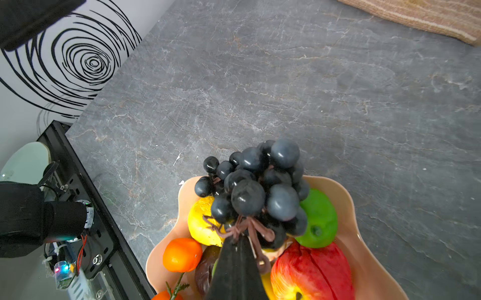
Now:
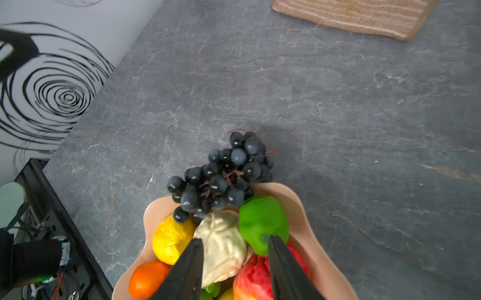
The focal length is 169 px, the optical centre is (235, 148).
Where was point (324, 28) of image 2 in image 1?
[379, 20]
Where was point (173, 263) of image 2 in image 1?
[208, 244]
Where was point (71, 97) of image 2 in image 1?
[97, 63]
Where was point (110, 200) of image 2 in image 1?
[135, 172]
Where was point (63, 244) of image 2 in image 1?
[88, 208]
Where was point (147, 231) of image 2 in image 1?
[181, 209]
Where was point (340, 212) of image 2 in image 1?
[379, 215]
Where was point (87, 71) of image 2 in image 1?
[114, 38]
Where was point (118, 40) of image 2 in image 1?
[147, 9]
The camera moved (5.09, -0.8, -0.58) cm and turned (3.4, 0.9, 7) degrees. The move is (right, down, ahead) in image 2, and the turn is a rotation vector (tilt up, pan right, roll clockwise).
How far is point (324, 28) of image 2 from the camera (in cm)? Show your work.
In image 1: (379, 20)
Lens distortion: small, but non-square pixels can throw off triangulation
Depth: about 29.9 cm
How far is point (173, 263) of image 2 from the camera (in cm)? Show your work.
In image 1: (208, 244)
Lens distortion: small, but non-square pixels can throw off triangulation
Depth: about 18.9 cm
